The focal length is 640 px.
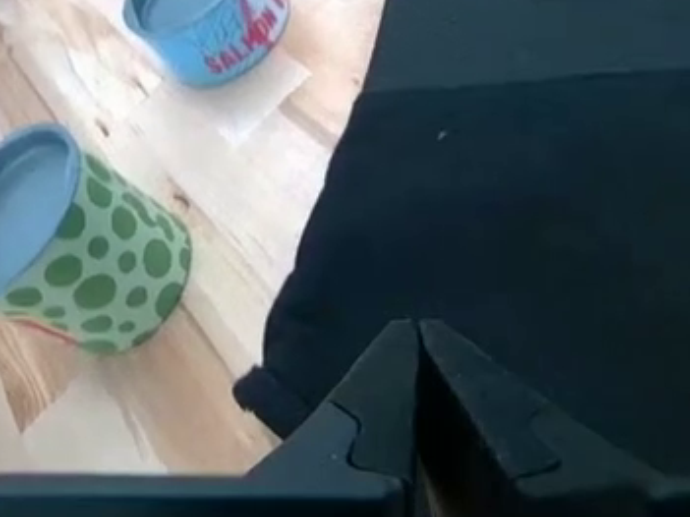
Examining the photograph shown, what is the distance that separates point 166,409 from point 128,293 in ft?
0.134

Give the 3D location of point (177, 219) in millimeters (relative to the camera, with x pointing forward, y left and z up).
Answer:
(249, 65, 15)

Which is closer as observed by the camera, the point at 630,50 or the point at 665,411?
the point at 665,411

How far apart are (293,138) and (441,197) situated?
0.272 feet

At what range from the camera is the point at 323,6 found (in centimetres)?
27.3

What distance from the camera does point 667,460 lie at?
12.9cm

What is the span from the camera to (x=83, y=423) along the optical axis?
9.06 inches

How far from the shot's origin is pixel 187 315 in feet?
0.758

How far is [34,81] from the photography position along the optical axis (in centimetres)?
35.3

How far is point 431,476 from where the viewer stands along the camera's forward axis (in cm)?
9.1

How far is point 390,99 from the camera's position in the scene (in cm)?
21.1

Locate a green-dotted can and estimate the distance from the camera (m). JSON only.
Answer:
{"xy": [57, 248], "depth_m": 0.191}

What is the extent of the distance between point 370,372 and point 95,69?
0.303m

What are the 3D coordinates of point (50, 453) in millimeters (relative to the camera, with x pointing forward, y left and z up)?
(231, 105, -69)

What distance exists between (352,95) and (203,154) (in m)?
0.069

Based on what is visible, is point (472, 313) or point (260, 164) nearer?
point (472, 313)

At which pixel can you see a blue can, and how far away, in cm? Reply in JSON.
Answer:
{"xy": [203, 2], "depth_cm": 27.1}

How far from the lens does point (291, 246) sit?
0.224 m

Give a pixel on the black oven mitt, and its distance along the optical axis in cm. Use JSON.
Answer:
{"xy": [626, 197], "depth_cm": 16.0}

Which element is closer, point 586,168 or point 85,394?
point 586,168
